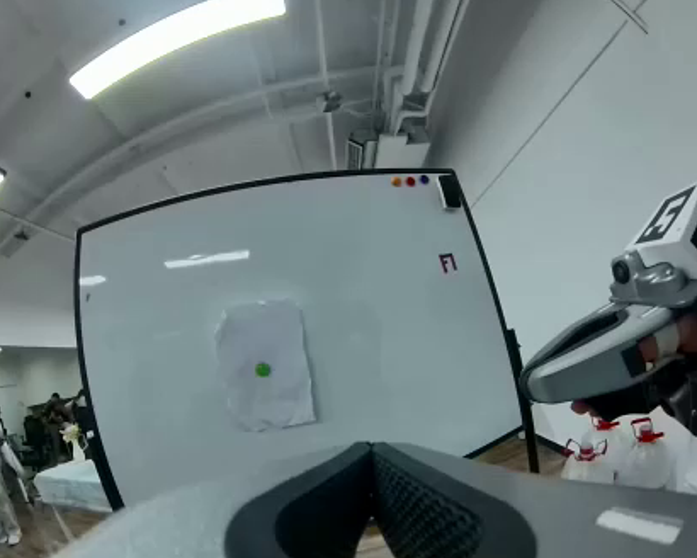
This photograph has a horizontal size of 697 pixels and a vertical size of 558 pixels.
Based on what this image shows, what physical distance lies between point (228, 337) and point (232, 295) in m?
0.107

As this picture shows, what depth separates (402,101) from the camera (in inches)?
74.59

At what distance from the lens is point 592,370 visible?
0.105 m

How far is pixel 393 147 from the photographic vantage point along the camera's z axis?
2.441m

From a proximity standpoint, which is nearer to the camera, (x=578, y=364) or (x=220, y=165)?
(x=578, y=364)

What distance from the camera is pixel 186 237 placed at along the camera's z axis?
0.642 m

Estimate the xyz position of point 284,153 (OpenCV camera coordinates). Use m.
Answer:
(-0.737, -1.447, 2.867)

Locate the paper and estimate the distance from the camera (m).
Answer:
(266, 370), 0.574 m

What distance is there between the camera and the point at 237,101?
2.065m

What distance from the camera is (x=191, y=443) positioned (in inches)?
19.38

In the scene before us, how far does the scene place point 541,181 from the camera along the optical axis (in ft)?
4.428

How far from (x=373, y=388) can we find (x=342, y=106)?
8.574 feet

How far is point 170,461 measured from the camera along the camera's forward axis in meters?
0.468

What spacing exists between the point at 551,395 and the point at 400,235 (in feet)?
2.184

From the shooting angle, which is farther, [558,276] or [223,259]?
[558,276]

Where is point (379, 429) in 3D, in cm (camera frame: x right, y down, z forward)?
(7.6, 38.0, 57.5)

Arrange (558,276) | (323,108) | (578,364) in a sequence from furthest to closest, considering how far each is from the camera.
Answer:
(323,108) > (558,276) > (578,364)

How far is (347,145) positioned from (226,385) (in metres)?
2.879
